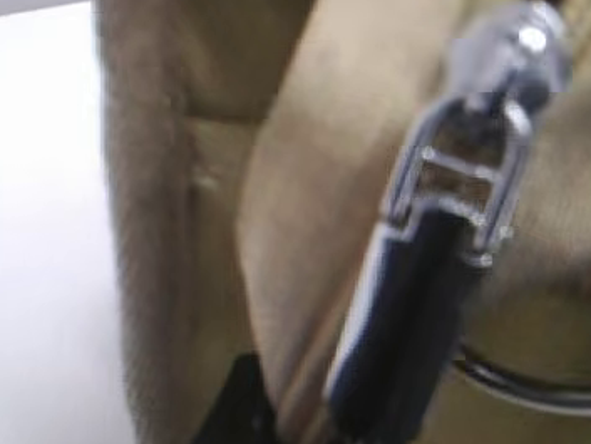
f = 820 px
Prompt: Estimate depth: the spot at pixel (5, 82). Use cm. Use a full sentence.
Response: Looking through the camera, the spot at pixel (5, 82) is about 37.1 centimetres away.

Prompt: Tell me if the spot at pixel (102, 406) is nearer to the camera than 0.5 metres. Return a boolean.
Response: True

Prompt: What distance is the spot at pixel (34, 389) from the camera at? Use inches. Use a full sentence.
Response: The spot at pixel (34, 389) is at a depth of 9.4 inches.

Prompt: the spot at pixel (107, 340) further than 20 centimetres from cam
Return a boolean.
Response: True

